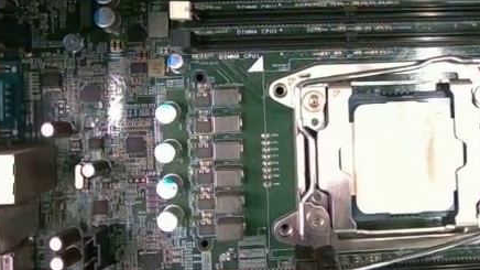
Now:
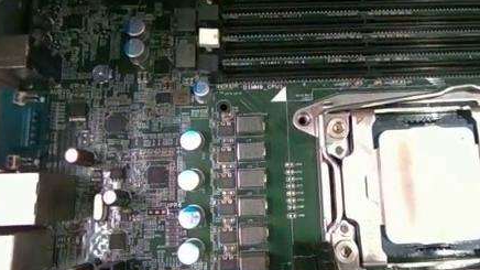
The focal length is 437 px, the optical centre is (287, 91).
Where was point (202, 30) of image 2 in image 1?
[172, 3]
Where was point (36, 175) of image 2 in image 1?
[12, 157]
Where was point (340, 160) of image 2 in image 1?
[316, 132]
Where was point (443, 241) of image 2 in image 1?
[411, 211]
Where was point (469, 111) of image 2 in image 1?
[448, 85]
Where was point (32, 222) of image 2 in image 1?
[12, 201]
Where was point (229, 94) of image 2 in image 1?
[205, 63]
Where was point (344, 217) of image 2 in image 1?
[317, 187]
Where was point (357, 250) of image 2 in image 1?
[328, 218]
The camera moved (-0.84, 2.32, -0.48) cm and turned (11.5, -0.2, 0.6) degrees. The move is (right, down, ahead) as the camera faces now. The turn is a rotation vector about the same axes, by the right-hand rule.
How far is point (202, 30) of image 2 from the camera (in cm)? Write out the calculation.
Match in image 1: (172, 3)
Lens distortion: small
Corrected for the turn = (172, 3) rotated by (-11.5, 0.2, -0.6) degrees = (175, 93)
Parallax in y = 93 - 30 = 63 px
Pixels from centre = 93 - 91 = 2 px
Depth = (focal length * move down - pixels from centre * move ahead) / parallax = (437 * 2.32 - 2 * (-0.48)) / 63 = (1013.84 - (-0.96)) / 63 = 1014.8 / 63 = 16.1 cm
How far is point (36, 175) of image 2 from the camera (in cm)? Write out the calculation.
Match in image 1: (12, 157)
Lens distortion: small
Corrected for the turn = (12, 157) rotated by (-11.5, 0.2, -0.6) degrees = (1, 254)
Parallax in y = 254 - 175 = 79 px
Pixels from centre = 254 - 91 = 163 px
Depth = (focal length * move down - pixels from centre * move ahead) / parallax = (437 * 2.32 - 163 * (-0.48)) / 79 = (1013.84 - (-78.24)) / 79 = 1092.08 / 79 = 13.8 cm
